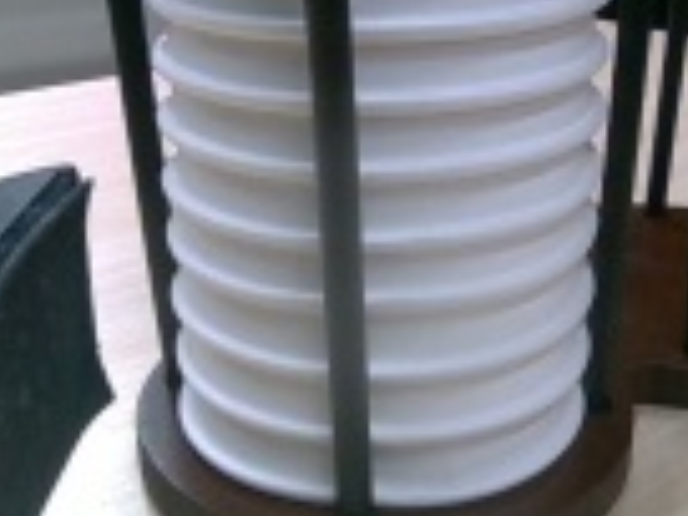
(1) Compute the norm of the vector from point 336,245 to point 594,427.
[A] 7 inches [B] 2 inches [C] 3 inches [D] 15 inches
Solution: C
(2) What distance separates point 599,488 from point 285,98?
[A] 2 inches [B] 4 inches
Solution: B
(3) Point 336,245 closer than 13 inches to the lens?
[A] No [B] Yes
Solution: B
